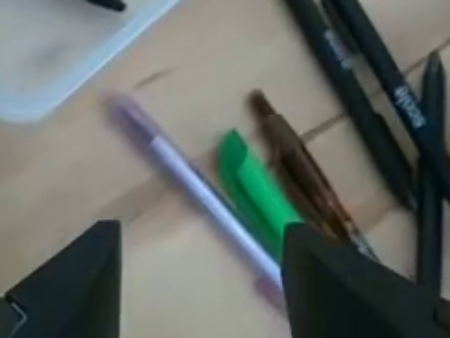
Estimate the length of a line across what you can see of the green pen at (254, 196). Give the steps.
Physical size ≈ 1.8 cm
Edges: (237, 210), (275, 181)
Size in the image = √((275 - 237)² + (210 - 181)²) = 48 px
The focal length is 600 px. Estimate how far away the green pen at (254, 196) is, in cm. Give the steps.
Distance = focal length × physical size / size in the image = 600 × 1.8 / 48 = 22.5 cm
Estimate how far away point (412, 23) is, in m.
0.28
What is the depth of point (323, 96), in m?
0.26
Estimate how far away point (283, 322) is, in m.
0.23
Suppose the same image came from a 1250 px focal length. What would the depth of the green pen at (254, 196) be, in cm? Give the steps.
Distance = focal length × physical size / size in the image = 1250 × 1.8 / 48 = 46.9 cm
